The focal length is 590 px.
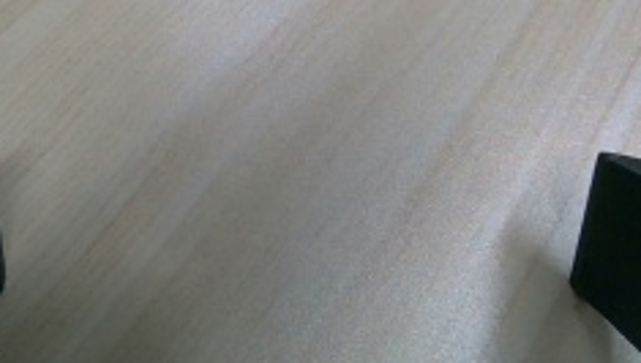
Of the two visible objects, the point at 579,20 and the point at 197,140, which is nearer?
the point at 197,140

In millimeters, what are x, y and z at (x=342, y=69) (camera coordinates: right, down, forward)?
(4, -22, 118)

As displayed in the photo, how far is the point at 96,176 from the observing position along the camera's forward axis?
103 millimetres

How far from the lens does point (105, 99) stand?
10.9 cm

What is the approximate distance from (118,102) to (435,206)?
0.06m

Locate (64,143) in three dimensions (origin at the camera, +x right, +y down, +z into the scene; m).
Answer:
(-0.048, -0.007, 0.105)

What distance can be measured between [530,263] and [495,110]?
0.03 m

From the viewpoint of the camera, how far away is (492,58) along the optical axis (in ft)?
0.41

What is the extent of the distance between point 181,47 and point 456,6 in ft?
0.19

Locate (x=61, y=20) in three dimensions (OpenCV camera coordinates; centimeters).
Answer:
(-5.4, -3.3, 11.4)

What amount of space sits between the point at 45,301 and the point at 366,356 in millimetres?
53

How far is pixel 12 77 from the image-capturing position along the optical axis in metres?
0.11

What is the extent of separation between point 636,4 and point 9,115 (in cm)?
13.1

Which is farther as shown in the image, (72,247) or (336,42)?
(336,42)

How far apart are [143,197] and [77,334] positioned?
2.5 centimetres

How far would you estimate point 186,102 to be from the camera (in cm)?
11.1

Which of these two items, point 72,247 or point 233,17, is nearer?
point 72,247

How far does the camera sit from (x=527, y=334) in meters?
0.10

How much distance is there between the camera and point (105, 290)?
0.10 metres

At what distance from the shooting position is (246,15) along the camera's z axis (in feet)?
0.39

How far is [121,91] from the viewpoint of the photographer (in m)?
0.11
